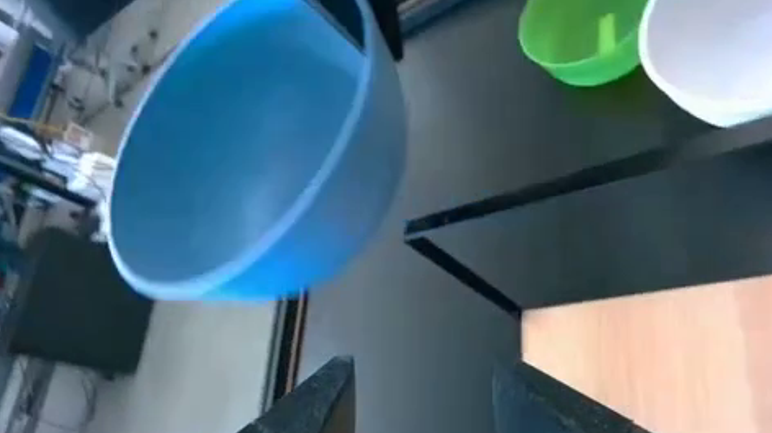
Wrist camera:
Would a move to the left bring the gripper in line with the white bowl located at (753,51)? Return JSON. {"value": false}
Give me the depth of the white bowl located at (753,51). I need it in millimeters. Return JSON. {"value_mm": 346}
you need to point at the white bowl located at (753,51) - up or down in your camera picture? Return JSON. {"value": "up"}
